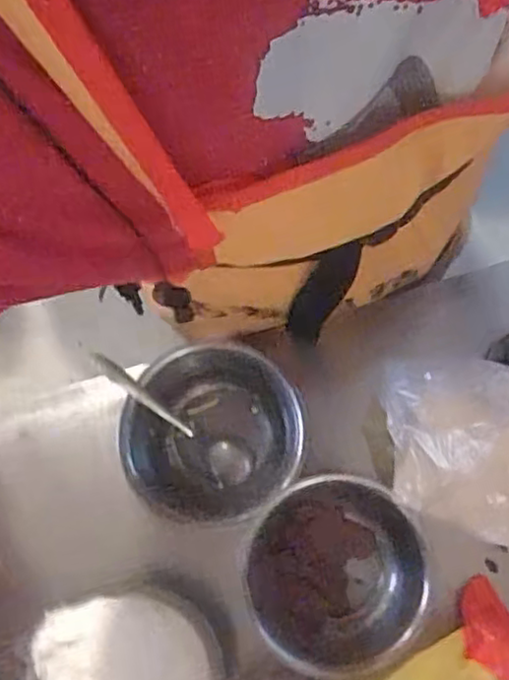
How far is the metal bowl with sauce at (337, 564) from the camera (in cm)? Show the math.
Opposite edges: (337, 474), (337, 679)
Actual span parallel to the image plane: about 16.3 cm
Apparent span = 679 - 474 = 205 px
Focal length: about 660 px
Distance from the camera = focal length * actual span / apparent span = 660 * 16.3 / 205 = 52.5 cm
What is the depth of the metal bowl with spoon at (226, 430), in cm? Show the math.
Opposite edges: (118, 432), (304, 432)
Actual span parallel to the image plane: about 15.3 cm
Apparent span = 304 - 118 = 186 px
Distance from the camera = focal length * actual span / apparent span = 660 * 15.3 / 186 = 54.3 cm
